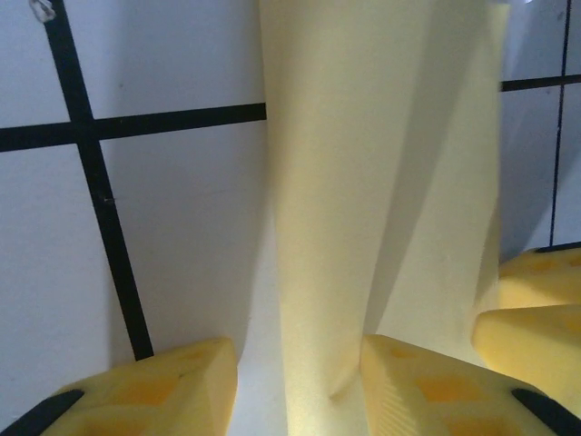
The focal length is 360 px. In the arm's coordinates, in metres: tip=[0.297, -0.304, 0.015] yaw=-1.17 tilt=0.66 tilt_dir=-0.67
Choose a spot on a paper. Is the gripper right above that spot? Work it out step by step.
Paper: pixel (381, 163)
Going straight down, the gripper lands at: (279, 339)
Gap right in the image ~ 0.035 m
Gap up in the image ~ 0.048 m
Image right, in the arm's axes = (cos(yaw), sin(yaw)) = (cos(-1.17), sin(-1.17)) = (0.390, -0.921)
Image up, in the arm's axes = (-sin(yaw), cos(yaw)) = (0.921, 0.390)
Move = gap right * image right + gap up * image up = 0.035 * (0.390, -0.921) + 0.048 * (0.921, 0.390) = (0.058, -0.014) m
Target = tip + move = (0.297, -0.304) + (0.058, -0.014) = (0.355, -0.318) m
Distance to move = sqrt(0.058**2 + (-0.014)**2) = 0.060 m
Lined up (within 0.02 m)? 0.060 >= 0.02, so no
